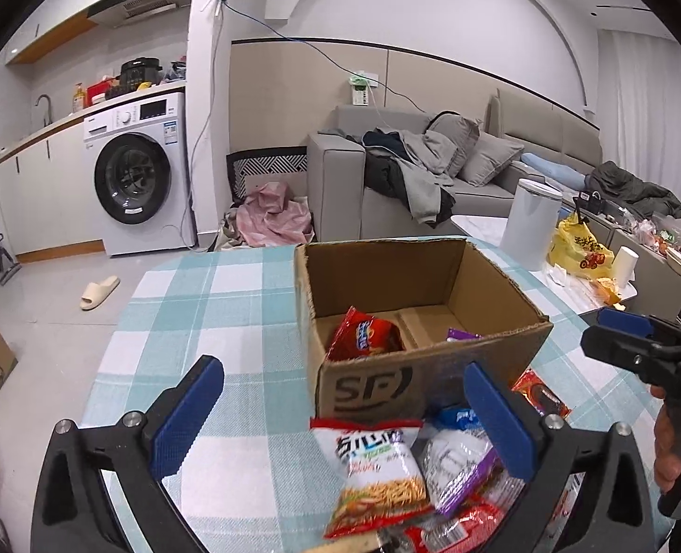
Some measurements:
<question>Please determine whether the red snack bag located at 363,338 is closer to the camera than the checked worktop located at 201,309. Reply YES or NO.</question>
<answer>YES</answer>
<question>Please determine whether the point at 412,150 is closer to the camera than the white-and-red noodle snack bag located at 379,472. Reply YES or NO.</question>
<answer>NO</answer>
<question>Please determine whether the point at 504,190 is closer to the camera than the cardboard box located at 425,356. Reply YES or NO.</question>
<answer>NO</answer>
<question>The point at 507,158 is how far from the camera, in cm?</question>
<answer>182.7cm</answer>
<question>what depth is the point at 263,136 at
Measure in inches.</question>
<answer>82.2in</answer>
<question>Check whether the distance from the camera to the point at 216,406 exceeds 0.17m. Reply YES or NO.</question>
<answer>YES</answer>
